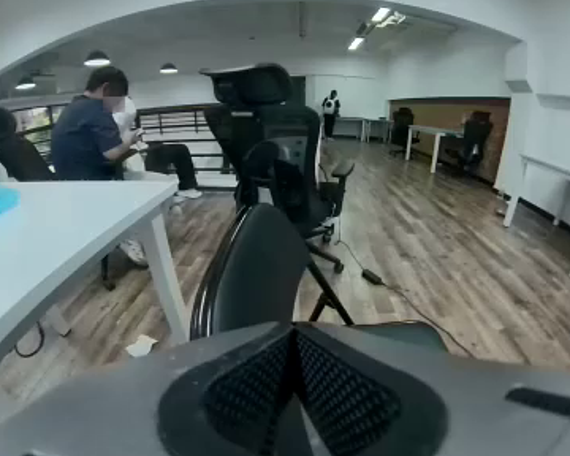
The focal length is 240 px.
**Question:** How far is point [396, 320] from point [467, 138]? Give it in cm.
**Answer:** About 362.5 centimetres

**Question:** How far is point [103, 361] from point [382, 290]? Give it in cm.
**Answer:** About 150.8 centimetres

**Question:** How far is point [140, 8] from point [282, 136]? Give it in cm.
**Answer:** About 329.3 centimetres

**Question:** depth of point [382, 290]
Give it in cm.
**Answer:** About 137.1 centimetres

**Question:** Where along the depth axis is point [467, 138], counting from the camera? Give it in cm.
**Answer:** About 312.7 centimetres

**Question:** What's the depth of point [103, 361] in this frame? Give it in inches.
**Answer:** About 34.9 inches

